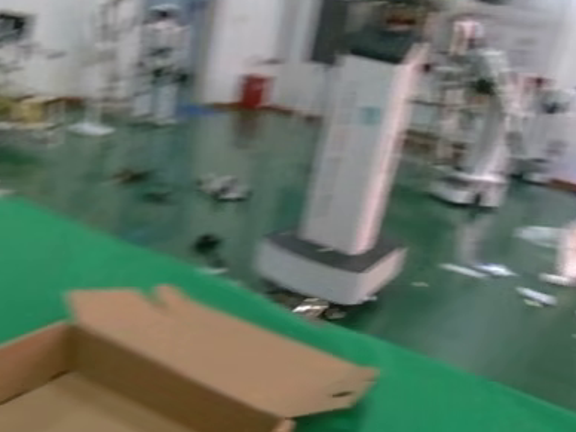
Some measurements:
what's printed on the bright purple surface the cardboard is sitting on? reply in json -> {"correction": "the surface is green, not purple", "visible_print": null}
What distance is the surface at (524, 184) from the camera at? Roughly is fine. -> 6.5 meters
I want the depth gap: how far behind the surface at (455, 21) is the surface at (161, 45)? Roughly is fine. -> 3.5 meters
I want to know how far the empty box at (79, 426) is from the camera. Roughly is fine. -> 0.5 meters
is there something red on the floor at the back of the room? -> yes, there's a red object near the back wall.
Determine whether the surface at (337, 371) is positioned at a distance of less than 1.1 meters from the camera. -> Yes
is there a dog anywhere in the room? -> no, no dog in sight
